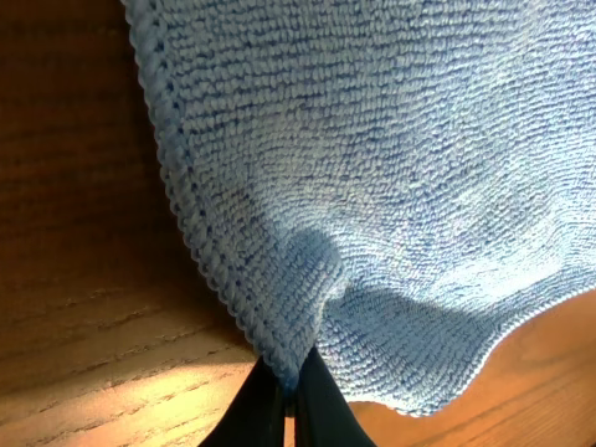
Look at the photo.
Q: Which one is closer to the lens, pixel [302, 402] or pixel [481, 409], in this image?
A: pixel [302, 402]
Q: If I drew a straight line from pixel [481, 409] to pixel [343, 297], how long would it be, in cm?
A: I get 11.6 cm.
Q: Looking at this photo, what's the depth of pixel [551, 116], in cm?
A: Roughly 11.4 cm.
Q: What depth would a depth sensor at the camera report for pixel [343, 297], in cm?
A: Around 10.0 cm.
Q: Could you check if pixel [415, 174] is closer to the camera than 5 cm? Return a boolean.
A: False
